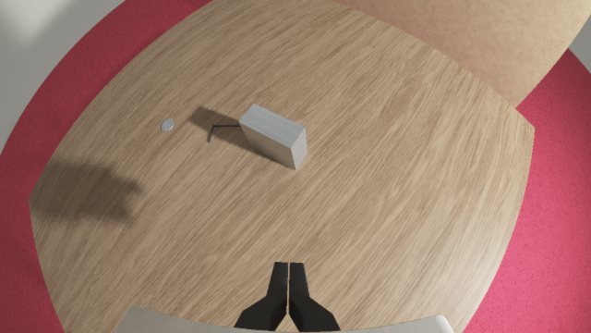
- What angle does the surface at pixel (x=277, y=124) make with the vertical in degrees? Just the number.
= 90
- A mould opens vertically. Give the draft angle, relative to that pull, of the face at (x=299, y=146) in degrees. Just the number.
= 0
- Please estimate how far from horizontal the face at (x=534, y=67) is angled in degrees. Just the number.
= 90
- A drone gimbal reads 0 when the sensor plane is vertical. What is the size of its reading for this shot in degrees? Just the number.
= 67
